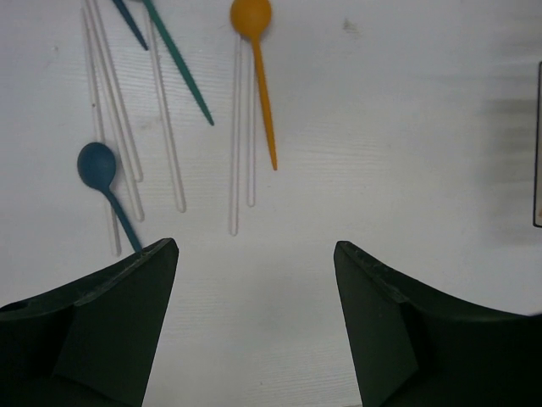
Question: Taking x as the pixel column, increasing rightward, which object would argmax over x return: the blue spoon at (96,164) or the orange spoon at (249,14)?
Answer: The orange spoon

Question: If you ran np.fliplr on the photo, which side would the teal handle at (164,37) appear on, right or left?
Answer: Right

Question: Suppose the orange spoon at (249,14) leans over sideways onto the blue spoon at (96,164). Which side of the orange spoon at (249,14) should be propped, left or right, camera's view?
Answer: Left

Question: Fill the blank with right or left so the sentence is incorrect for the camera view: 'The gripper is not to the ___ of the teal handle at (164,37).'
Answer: Right

